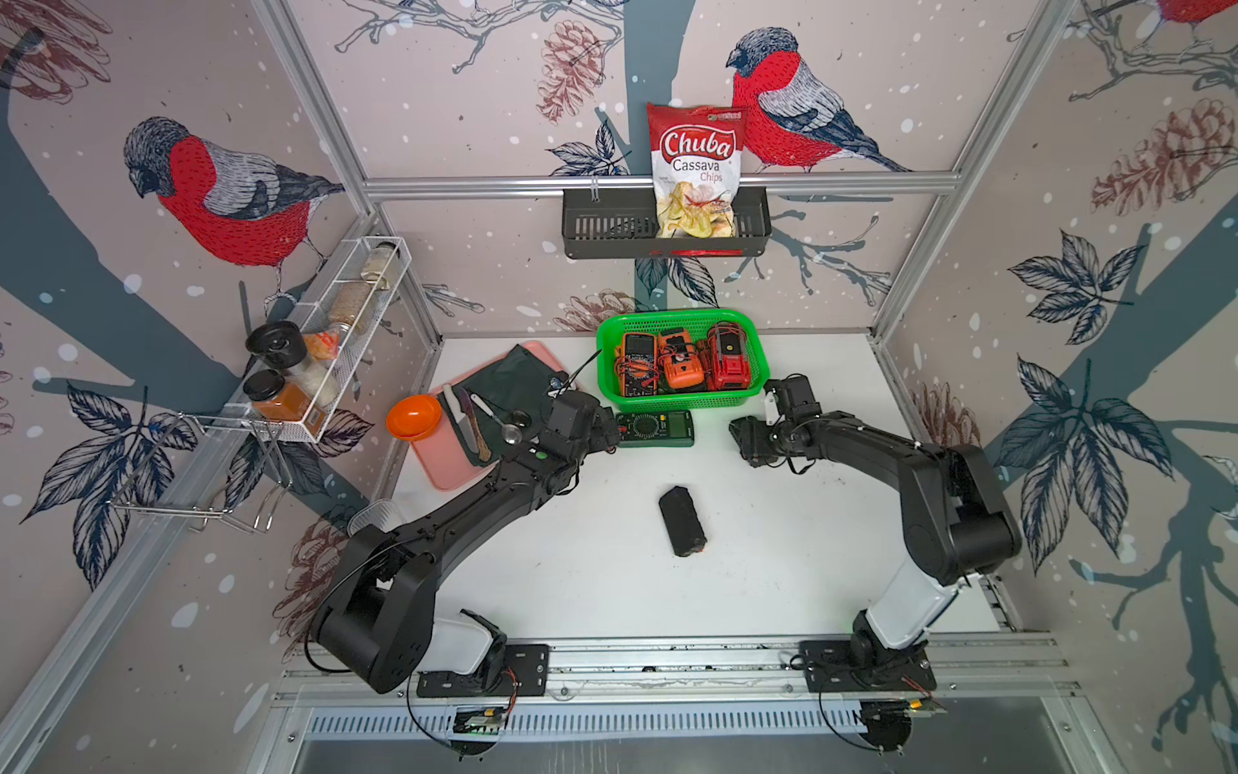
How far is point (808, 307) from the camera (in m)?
1.246
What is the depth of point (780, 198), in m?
1.020
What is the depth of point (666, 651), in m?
0.775
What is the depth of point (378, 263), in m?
0.871
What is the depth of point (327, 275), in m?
0.839
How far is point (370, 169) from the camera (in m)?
0.933
